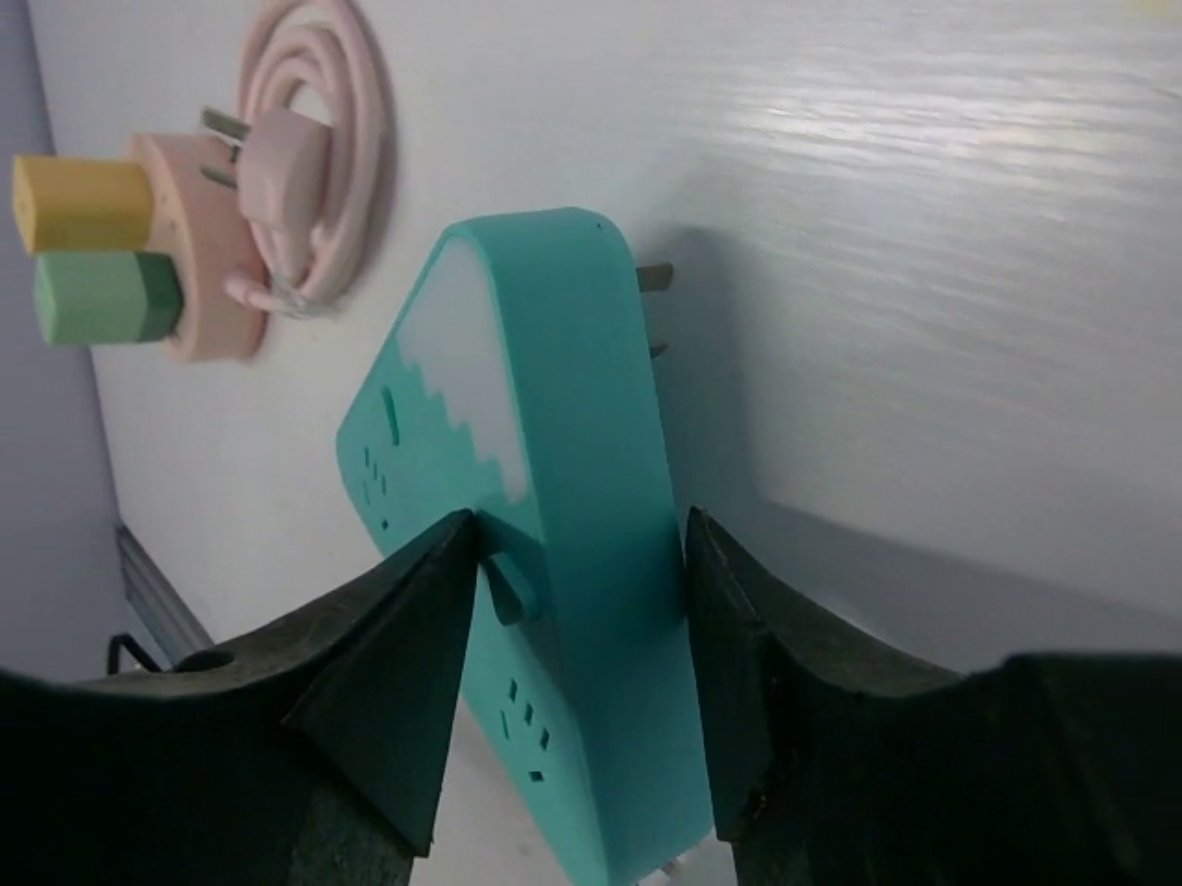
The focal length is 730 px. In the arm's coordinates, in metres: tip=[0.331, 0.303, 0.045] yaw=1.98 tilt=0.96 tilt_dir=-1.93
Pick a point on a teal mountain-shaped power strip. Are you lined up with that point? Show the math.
Teal mountain-shaped power strip: pixel (506, 401)
Where the gripper would land if it went straight down: (579, 529)
Error right in the image ≈ 0.008 m (as if seen from straight overhead; perspective puts the point's pixel left of the landing spot)
Error up in the image ≈ 0.030 m
Image right, in the arm's axes = (cos(yaw), sin(yaw)) = (cos(1.98), sin(1.98)) = (-0.398, 0.917)
Image up, in the arm's axes = (-sin(yaw), cos(yaw)) = (-0.917, -0.398)
Move = error right × image right + error up × image up = 0.008 × (-0.398, 0.917) + 0.030 × (-0.917, -0.398) = (-0.031, -0.005) m
Target = tip + move = (0.331, 0.303) + (-0.031, -0.005) = (0.300, 0.298) m
Distance to move = √((-0.031)² + (-0.005)²) = 0.031 m
Lined up (within 0.02 m)? 0.031 ≥ 0.02, so no
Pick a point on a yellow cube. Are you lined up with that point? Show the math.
Yellow cube: pixel (71, 203)
Where the gripper would land if it went straight down: (579, 529)
Error right in the image ≈ -0.259 m
Error up in the image ≈ 0.072 m
Image right, in the arm's axes = (cos(yaw), sin(yaw)) = (cos(1.98), sin(1.98)) = (-0.398, 0.917)
Image up, in the arm's axes = (-sin(yaw), cos(yaw)) = (-0.917, -0.398)
Move = error right × image right + error up × image up = -0.259 × (-0.398, 0.917) + 0.072 × (-0.917, -0.398) = (0.037, -0.266) m
Target = tip + move = (0.331, 0.303) + (0.037, -0.266) = (0.368, 0.037) m
Distance to move = √(0.037² + (-0.266)²) = 0.269 m
Lined up (within 0.02 m)? 0.269 ≥ 0.02, so no
